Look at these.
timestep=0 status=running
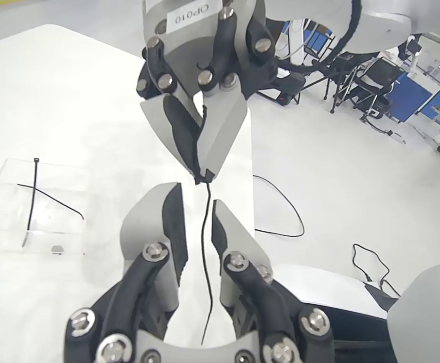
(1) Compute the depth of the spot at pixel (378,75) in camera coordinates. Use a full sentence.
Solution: The spot at pixel (378,75) appears at a camera distance of 310 centimeters.
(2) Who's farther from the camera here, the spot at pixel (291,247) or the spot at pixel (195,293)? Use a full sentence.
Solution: Between the spot at pixel (291,247) and the spot at pixel (195,293), the greater distance from the camera belongs to the spot at pixel (291,247).
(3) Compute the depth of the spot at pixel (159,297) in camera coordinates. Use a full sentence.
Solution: The depth of the spot at pixel (159,297) is 8 centimeters.
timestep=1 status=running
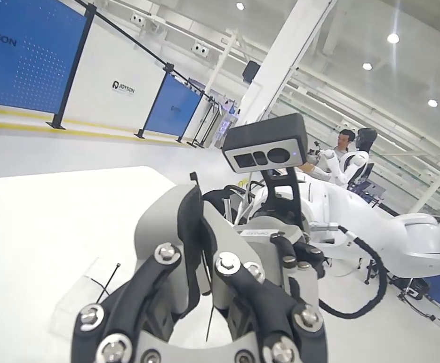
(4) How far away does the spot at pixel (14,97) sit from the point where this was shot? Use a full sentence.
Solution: The distance between the lens and the spot at pixel (14,97) is 163 centimeters.
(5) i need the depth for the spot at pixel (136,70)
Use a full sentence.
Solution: The picture puts the spot at pixel (136,70) at a depth of 266 centimeters.
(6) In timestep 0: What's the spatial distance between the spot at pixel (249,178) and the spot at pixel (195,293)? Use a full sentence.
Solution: The spot at pixel (195,293) lies at a distance from the spot at pixel (249,178) of about 26 centimeters.
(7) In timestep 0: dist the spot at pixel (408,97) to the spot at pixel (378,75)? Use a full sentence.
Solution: The vector from the spot at pixel (408,97) to the spot at pixel (378,75) has a length of 86 centimeters.
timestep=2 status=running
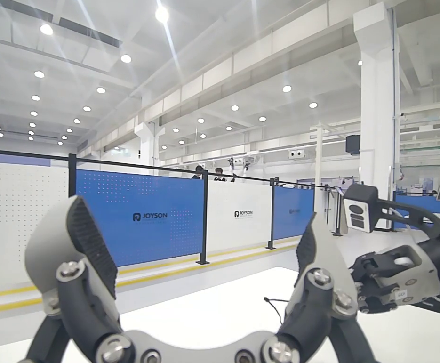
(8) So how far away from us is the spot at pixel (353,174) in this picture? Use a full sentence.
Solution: The picture puts the spot at pixel (353,174) at a depth of 644 centimeters.
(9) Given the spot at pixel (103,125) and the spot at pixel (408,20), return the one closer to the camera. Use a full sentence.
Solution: Looking at the spot at pixel (103,125) and the spot at pixel (408,20), what sits nearer the lens is the spot at pixel (408,20).
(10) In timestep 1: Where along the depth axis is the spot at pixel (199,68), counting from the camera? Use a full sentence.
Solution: The camera sees the spot at pixel (199,68) at a depth of 552 centimeters.
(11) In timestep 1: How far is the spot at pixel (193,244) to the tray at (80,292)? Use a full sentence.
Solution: The direct distance between the spot at pixel (193,244) and the tray at (80,292) works out to 25 centimeters.
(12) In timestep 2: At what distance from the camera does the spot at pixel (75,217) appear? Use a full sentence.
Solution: The depth of the spot at pixel (75,217) is 10 centimeters.
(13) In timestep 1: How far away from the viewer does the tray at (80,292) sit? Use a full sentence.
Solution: The depth of the tray at (80,292) is 26 centimeters.
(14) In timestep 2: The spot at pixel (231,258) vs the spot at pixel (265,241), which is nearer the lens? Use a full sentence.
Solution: Of the spot at pixel (231,258) and the spot at pixel (265,241), the camera is closer to the spot at pixel (231,258).
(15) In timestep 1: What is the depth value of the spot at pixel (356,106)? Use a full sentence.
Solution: The spot at pixel (356,106) has a depth from the camera of 512 centimeters.
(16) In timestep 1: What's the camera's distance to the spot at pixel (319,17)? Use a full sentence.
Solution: From the lens, the spot at pixel (319,17) is about 442 centimeters away.
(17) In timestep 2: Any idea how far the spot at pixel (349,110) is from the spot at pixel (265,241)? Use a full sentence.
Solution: The spot at pixel (265,241) lies at a distance from the spot at pixel (349,110) of about 483 centimeters.
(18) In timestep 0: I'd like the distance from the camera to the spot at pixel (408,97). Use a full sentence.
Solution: Looking through the camera, the spot at pixel (408,97) is about 352 centimeters away.
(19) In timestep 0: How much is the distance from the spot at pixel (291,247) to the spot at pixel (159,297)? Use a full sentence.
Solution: The Euclidean distance from the spot at pixel (291,247) to the spot at pixel (159,297) measures 128 centimeters.
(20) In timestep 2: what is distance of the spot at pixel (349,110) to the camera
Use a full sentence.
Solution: The z-distance from the camera to the spot at pixel (349,110) is 641 centimeters.
